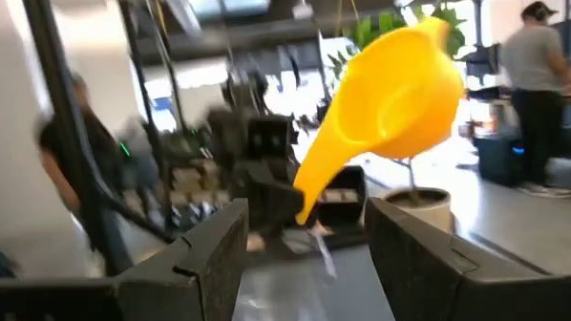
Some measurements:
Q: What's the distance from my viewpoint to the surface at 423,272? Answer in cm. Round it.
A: 7cm.
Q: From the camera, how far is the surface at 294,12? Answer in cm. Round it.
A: 442cm.
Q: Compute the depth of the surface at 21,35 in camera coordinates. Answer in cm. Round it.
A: 290cm.
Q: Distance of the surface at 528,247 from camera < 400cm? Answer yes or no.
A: Yes.
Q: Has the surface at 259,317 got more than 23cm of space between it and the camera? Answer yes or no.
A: Yes.
